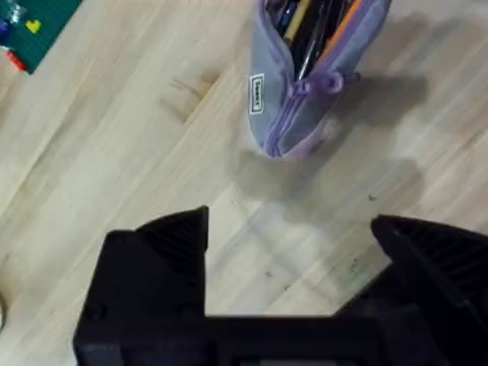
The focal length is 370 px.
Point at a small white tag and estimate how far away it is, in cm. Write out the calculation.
Pixel: (257, 79)
Edge pixels: (257, 74), (257, 114)
Size in pixels = 114 - 74 = 40 px
Real size ≈ 4.0 cm
Depth = focal length * real size / size in pixels = 370 * 4.0 / 40 = 37.0 cm
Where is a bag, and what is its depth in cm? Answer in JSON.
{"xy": [291, 103], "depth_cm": 33.1}
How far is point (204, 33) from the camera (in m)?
0.43
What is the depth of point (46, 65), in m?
0.49
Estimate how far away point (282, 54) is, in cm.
33.3
